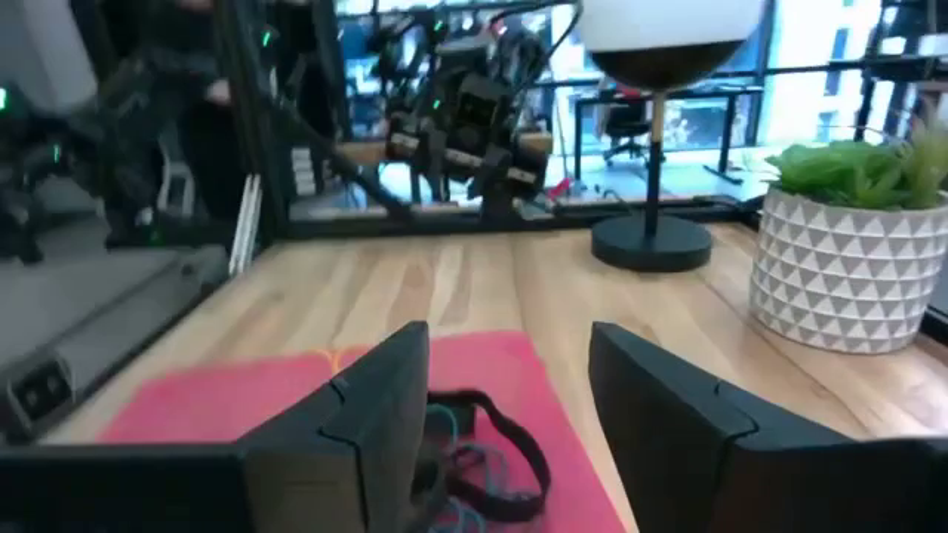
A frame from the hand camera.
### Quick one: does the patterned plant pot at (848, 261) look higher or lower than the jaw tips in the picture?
Higher.

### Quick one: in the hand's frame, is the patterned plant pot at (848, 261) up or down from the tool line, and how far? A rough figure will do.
7 centimetres down.

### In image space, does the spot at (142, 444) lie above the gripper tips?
No.

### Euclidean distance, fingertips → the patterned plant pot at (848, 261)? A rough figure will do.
39 centimetres.

